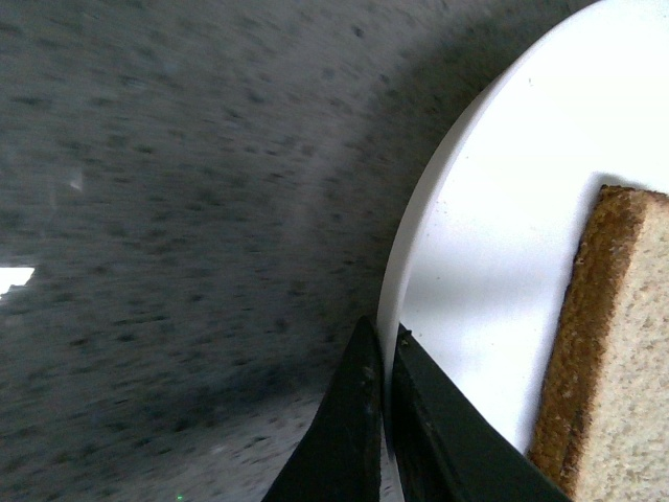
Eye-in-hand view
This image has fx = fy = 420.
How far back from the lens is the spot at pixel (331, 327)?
Roughly 109mm
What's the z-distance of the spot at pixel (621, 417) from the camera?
Roughly 129mm
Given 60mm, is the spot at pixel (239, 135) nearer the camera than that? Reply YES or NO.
NO
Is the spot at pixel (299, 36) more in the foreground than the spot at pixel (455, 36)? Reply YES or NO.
YES
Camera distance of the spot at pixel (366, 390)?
Roughly 73mm
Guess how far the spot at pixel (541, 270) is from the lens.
Roughly 127mm
